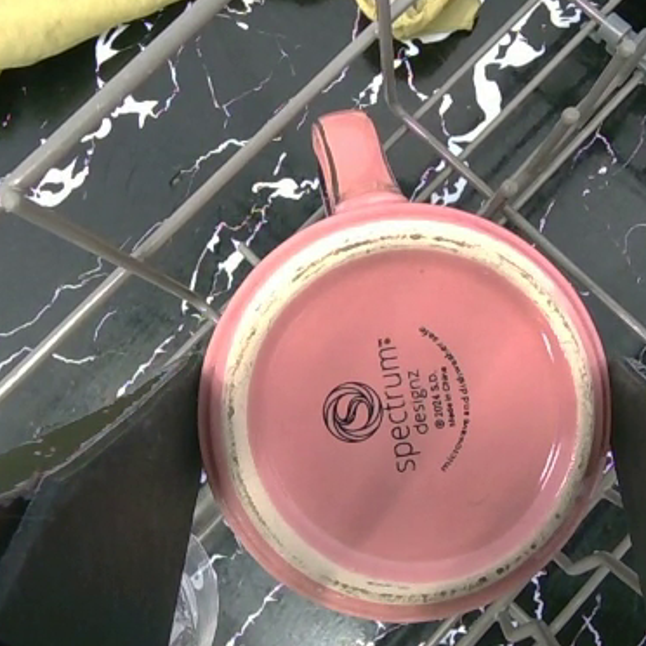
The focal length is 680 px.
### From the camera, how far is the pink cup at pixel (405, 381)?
13.8 cm.

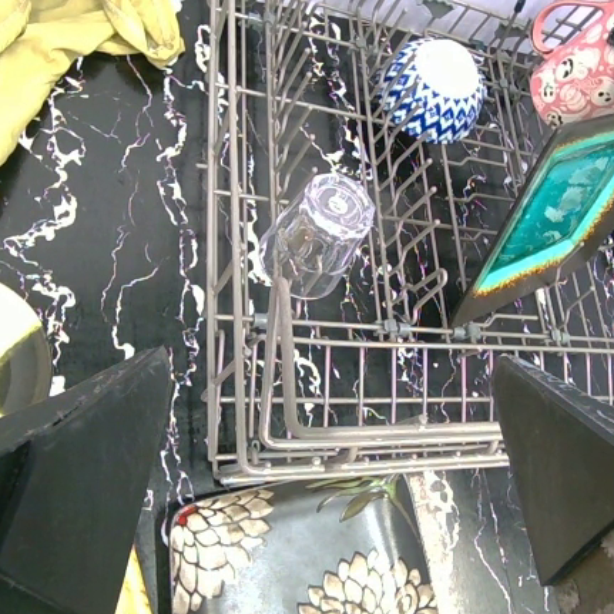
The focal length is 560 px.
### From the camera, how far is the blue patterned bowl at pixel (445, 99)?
53.4 cm.

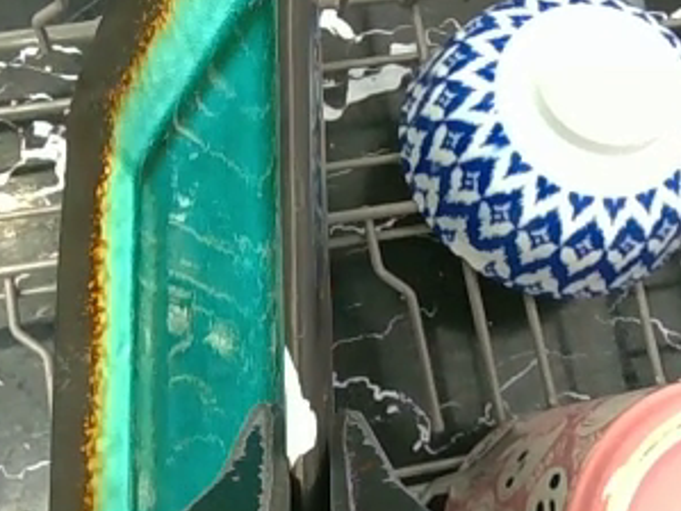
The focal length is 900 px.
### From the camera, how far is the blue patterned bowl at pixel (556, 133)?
28.6 cm.

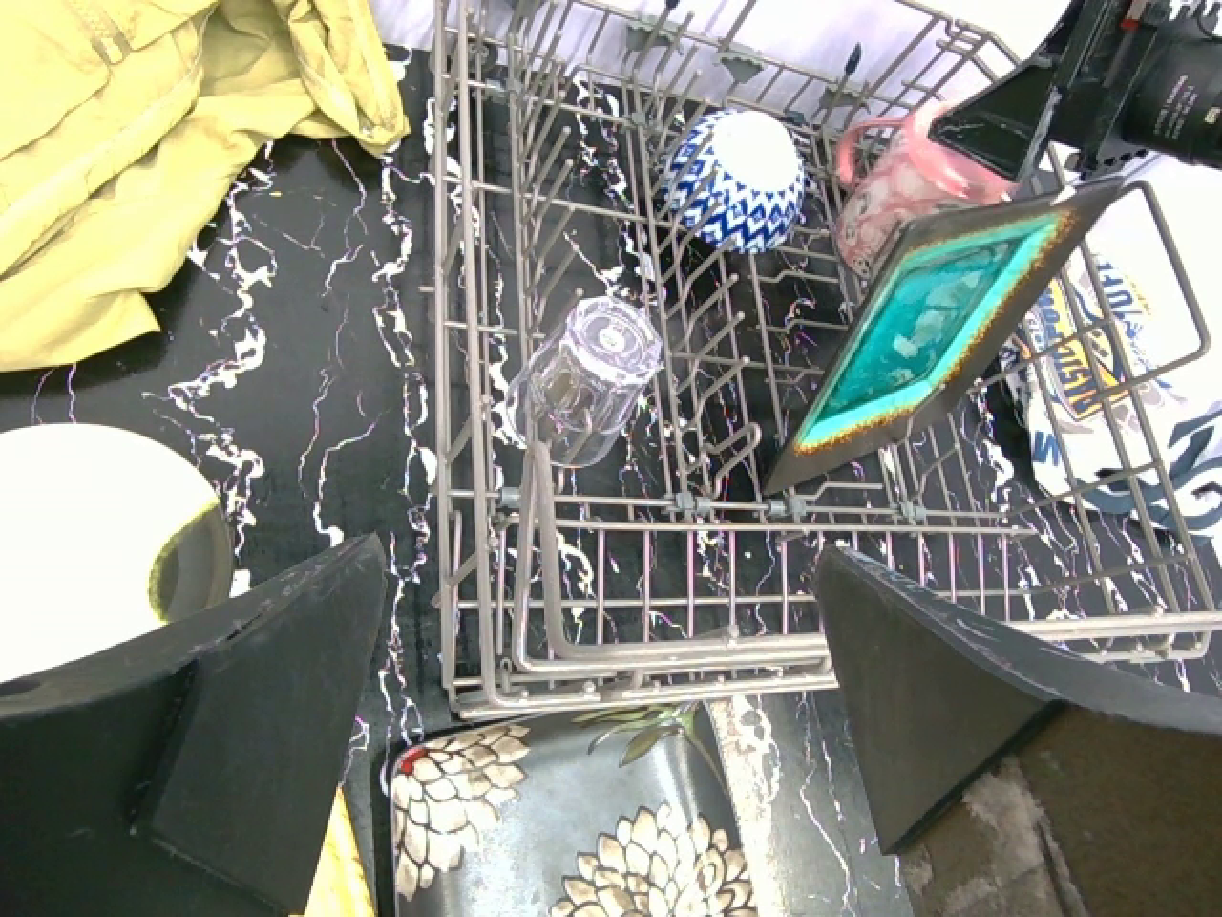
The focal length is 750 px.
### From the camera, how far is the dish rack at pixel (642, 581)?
48.7 cm.

